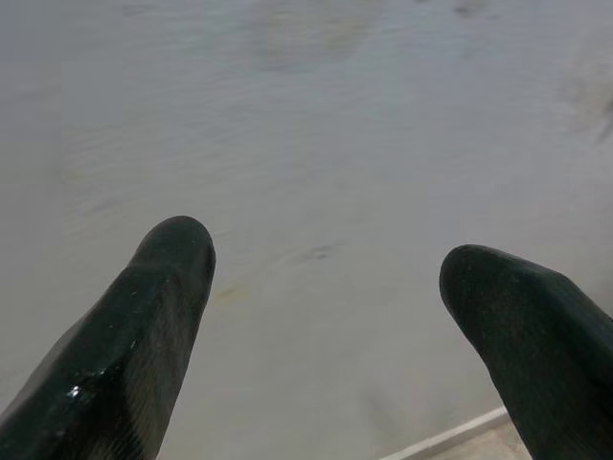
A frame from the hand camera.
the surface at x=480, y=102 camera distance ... 31.8 cm
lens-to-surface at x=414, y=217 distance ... 36.4 cm
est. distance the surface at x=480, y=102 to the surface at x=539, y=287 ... 28.8 cm
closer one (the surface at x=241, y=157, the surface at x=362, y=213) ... the surface at x=241, y=157
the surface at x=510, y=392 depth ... 7.7 cm
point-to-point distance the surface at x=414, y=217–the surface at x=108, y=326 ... 33.1 cm
